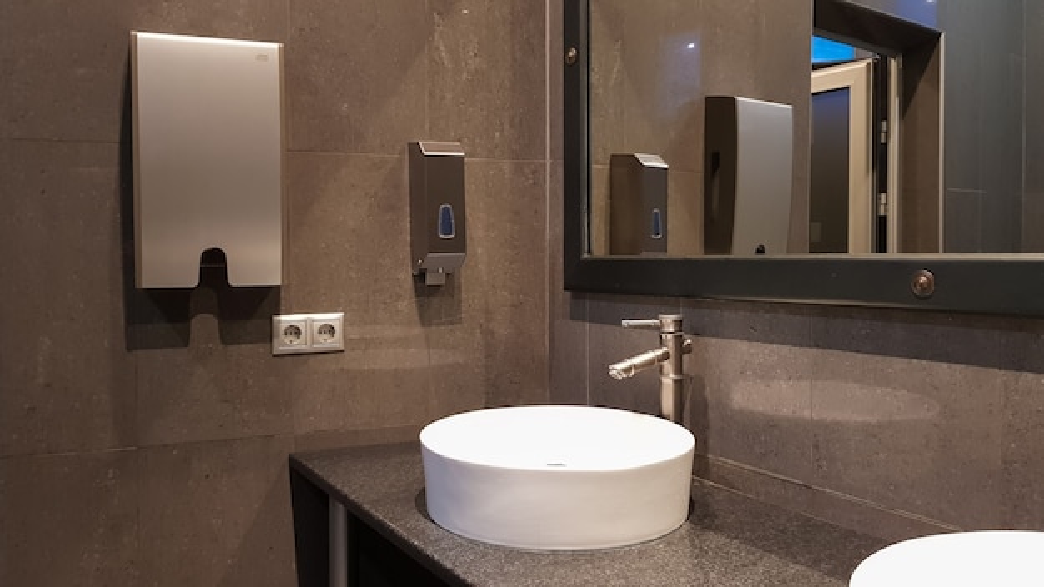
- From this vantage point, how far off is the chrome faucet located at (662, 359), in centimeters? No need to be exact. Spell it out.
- two hundred twenty-four centimetres
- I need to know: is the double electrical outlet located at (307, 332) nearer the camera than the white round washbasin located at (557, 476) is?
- no
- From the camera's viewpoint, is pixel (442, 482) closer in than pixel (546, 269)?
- yes
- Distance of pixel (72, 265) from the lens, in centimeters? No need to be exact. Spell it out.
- two hundred thirty centimetres
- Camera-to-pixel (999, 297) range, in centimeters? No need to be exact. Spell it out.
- one hundred eighty-one centimetres
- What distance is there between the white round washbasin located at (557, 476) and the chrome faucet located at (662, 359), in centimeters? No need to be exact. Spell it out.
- forty-two centimetres
